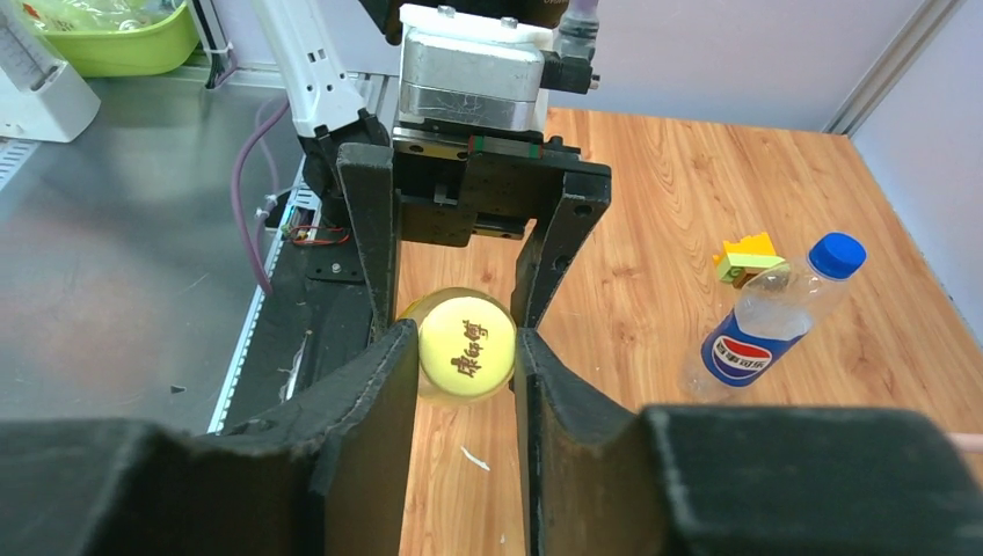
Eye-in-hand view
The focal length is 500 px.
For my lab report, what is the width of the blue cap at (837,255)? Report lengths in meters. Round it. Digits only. 0.03
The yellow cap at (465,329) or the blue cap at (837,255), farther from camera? blue cap
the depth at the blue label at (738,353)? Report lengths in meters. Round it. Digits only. 0.42
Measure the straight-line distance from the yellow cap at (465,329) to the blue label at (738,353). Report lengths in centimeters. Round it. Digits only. 36
